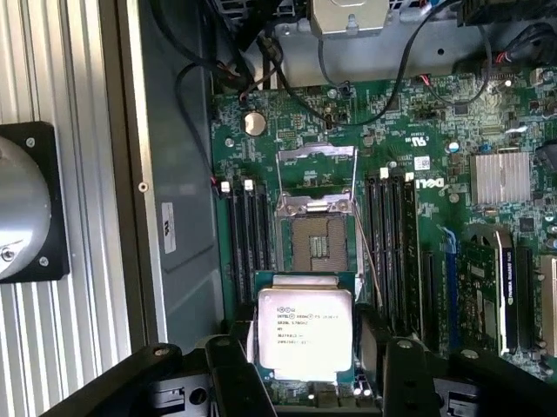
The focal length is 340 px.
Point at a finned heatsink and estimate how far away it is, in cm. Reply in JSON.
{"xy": [501, 179], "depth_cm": 28.7}
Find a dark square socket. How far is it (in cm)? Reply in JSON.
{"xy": [318, 240], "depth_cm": 30.6}
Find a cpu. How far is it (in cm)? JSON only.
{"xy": [305, 331], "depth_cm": 13.9}
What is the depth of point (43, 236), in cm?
33.7
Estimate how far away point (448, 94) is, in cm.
29.4
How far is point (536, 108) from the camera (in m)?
0.288
